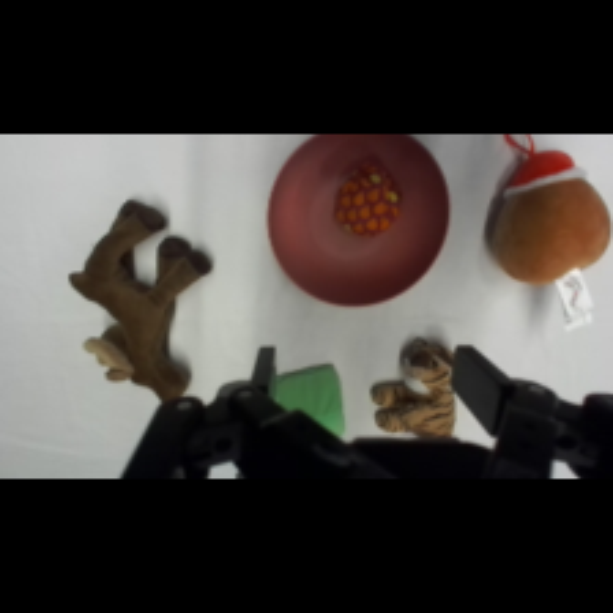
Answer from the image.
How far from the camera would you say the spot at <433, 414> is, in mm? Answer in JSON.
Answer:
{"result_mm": 377}
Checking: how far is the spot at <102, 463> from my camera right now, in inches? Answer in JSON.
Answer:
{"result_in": 19.2}
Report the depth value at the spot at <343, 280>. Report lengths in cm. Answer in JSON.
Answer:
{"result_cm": 37.3}
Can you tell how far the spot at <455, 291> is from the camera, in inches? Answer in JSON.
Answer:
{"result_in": 15.6}
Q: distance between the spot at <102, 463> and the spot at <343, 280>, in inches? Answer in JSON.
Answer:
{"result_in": 17.6}
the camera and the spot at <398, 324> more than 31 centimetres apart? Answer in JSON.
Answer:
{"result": true}
